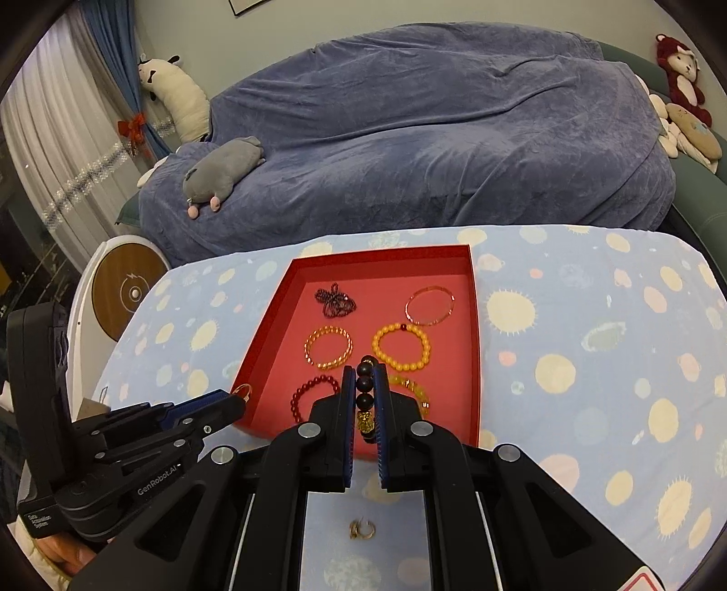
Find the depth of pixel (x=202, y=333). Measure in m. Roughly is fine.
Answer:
~0.42 m
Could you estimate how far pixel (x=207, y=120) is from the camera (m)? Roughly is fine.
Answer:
~1.25 m
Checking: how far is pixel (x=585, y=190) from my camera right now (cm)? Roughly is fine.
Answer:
~61 cm
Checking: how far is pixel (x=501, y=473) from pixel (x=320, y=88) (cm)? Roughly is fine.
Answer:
~137 cm
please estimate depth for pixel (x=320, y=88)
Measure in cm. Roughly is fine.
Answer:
~96 cm
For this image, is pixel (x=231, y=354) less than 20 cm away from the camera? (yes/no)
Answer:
No
